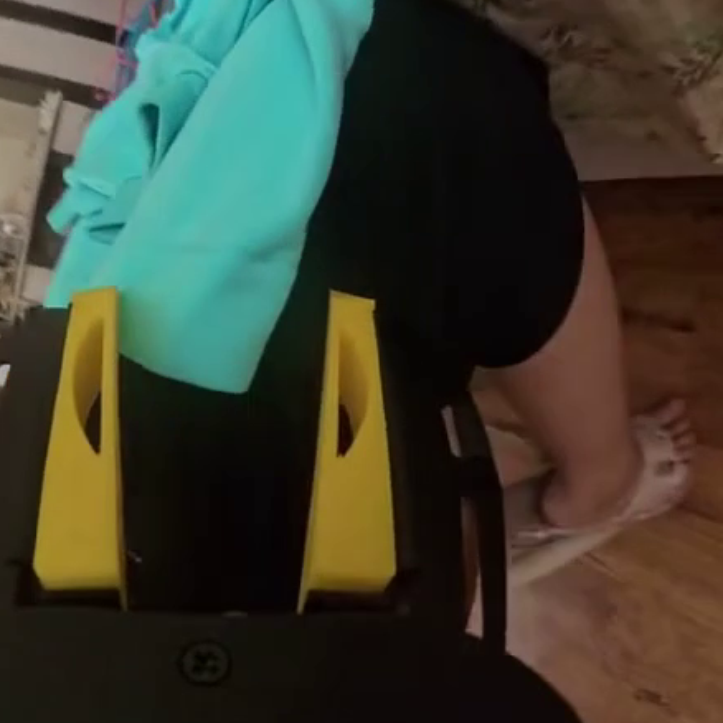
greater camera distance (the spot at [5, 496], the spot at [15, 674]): spot at [5, 496]
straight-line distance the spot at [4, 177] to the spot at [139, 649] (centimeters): 367
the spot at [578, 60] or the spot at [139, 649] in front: spot at [139, 649]
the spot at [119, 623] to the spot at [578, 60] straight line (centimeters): 32
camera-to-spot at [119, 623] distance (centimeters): 5
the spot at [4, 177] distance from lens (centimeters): 243
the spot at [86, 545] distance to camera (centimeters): 6
